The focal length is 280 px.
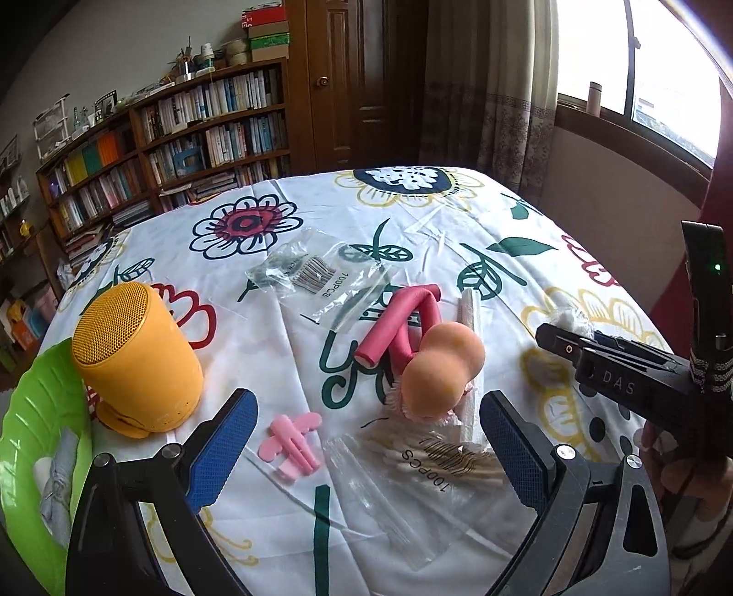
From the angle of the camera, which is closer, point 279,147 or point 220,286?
point 220,286

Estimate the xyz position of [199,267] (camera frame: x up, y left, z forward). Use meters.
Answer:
(0.046, 0.178, 0.259)

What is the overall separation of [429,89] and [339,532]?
1.771 m

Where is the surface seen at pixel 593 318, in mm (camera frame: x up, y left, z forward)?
(-8, -225, 214)

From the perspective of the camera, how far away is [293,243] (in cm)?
25.0

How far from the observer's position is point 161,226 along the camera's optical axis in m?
0.340

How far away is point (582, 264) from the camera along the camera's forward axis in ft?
0.906

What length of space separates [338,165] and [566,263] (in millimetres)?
1591

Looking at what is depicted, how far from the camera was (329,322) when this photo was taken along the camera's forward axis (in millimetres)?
210

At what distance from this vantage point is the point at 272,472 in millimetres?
135

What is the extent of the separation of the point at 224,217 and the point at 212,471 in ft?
1.152

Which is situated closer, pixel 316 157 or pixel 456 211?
pixel 456 211

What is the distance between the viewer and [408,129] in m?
1.527

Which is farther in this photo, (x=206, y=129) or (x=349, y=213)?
(x=206, y=129)

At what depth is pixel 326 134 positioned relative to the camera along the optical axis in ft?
4.638

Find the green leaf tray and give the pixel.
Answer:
(32,440)

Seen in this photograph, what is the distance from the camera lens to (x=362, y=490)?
0.131 m

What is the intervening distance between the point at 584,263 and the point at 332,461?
0.359 metres
